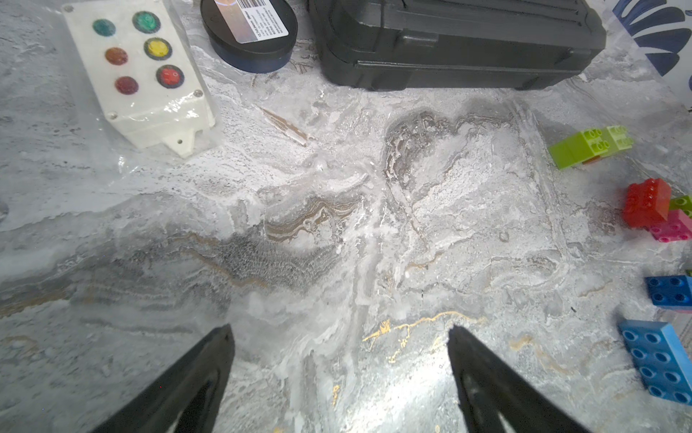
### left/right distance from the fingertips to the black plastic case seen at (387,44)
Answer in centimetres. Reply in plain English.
Relative to the jaws, the side-to-side position of the black plastic case is 3.9 cm to the right.

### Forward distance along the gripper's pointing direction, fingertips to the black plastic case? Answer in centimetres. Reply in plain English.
In the pointing direction, the distance still to close between the jaws and the black plastic case is 17.2 cm.

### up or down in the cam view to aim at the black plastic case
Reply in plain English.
From the wrist cam's viewpoint, getting the tool on the black plastic case means going up.

